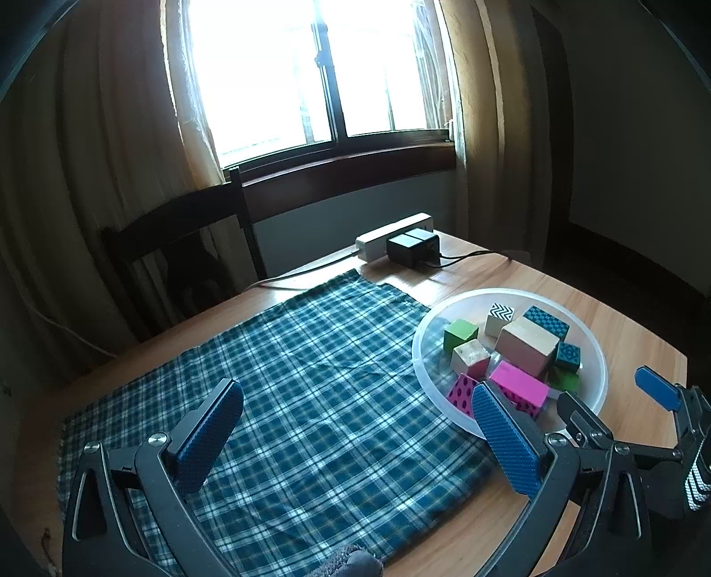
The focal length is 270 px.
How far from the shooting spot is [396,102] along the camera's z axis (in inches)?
34.11

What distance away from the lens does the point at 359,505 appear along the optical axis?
0.177 meters

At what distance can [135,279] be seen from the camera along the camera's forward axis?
53.7 centimetres

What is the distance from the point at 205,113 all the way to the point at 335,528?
2.661 ft

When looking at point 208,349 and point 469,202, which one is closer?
point 208,349

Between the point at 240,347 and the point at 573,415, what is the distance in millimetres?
382

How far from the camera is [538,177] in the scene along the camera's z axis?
109.2 cm

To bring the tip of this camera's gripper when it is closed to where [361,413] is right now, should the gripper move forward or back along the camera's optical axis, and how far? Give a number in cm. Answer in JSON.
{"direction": "forward", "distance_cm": 12.5}

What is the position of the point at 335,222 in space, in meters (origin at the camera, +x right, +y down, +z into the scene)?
(-0.063, -0.244, 0.822)

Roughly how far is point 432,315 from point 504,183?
3.276 feet

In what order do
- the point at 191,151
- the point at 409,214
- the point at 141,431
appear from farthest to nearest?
the point at 409,214
the point at 191,151
the point at 141,431

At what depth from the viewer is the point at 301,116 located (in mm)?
740

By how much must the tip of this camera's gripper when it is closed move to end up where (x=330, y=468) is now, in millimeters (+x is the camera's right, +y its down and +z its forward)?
(-22, 113, 80)

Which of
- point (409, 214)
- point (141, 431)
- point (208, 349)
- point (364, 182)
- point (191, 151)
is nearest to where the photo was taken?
point (141, 431)

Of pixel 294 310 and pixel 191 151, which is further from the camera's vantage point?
pixel 191 151

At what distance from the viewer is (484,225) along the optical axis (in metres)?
1.004

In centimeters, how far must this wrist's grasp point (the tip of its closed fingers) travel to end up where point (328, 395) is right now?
16.5

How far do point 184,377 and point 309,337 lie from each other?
193 mm

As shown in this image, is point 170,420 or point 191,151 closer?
point 170,420

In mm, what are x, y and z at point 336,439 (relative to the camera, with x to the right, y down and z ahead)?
(-18, 130, 234)

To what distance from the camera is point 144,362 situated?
0.361 meters

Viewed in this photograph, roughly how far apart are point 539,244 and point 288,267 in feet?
4.605

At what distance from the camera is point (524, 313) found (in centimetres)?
28.6

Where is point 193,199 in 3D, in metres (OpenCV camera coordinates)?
(-0.394, -0.248, 0.545)

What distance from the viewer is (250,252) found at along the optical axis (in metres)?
0.659

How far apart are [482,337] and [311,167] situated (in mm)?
651

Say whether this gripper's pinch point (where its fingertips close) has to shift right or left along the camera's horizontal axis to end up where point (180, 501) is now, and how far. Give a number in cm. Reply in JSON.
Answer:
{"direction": "left", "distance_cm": 3.9}
